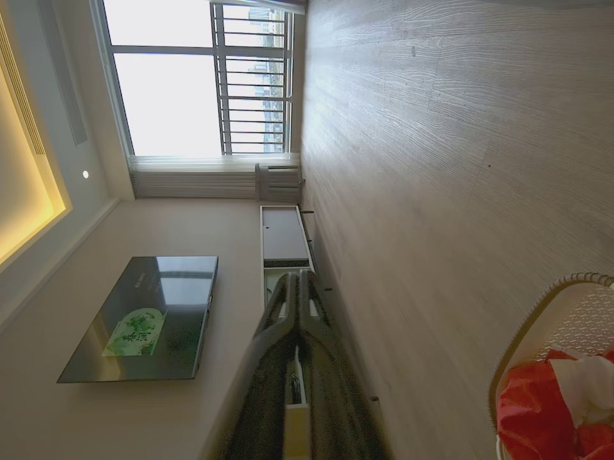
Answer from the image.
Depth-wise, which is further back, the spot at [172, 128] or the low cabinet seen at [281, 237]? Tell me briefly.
I think the spot at [172, 128].
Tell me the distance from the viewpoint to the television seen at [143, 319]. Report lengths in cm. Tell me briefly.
The camera is 208 cm from the television seen at [143, 319].
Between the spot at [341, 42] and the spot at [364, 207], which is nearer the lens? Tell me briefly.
The spot at [364, 207] is closer.
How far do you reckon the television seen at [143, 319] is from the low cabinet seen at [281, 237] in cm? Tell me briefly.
It comes to 109 cm.
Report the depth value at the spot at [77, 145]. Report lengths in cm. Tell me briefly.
Roughly 324 cm from the viewpoint.
